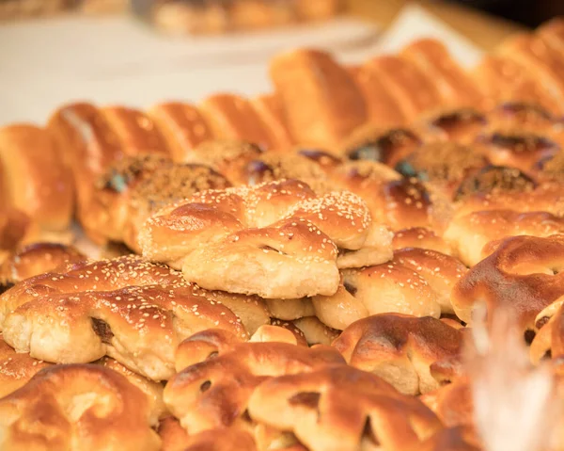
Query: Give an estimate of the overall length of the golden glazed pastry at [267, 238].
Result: It measures roughly 11.5 centimetres.
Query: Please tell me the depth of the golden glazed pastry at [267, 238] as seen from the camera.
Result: 51.3 centimetres.
